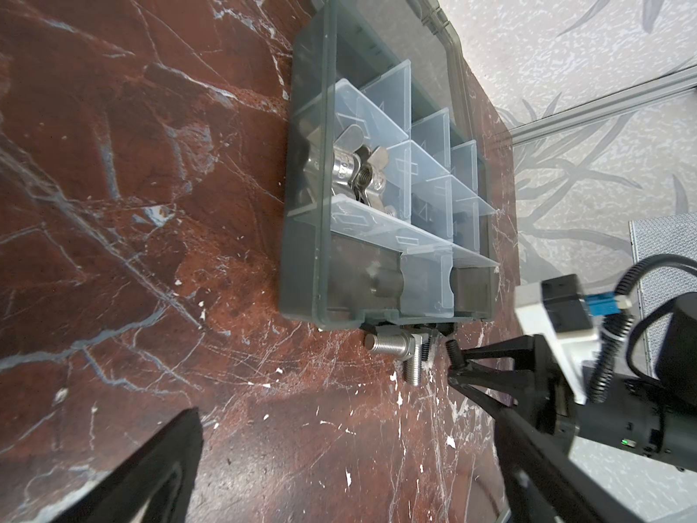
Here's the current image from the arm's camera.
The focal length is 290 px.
Which is further into the scene, the spot at pixel [611, 395] or the spot at pixel [65, 226]?
a. the spot at pixel [611, 395]
b. the spot at pixel [65, 226]
a

Estimate how far the spot at pixel [76, 275] lies from the spot at pixel [272, 491] in the physical scene.
a. 0.334 m
b. 0.154 m
b

Give the 3D distance separating the spot at pixel [65, 226] and the spot at pixel [136, 302].
a. 0.040 m
b. 0.019 m
a

How far does the spot at pixel [220, 113] lie from the point of view of this shot?
a. 0.174 m
b. 0.081 m
a

The spot at pixel [136, 302] — depth?
a. 0.200 m
b. 0.138 m
c. 0.425 m
d. 0.292 m
b

